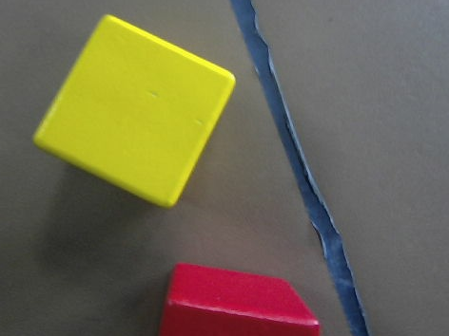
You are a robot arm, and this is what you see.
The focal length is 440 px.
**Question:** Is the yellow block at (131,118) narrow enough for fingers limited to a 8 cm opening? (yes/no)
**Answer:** Yes

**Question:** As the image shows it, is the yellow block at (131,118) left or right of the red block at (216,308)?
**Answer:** left

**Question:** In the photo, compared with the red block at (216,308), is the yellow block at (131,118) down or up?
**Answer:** up

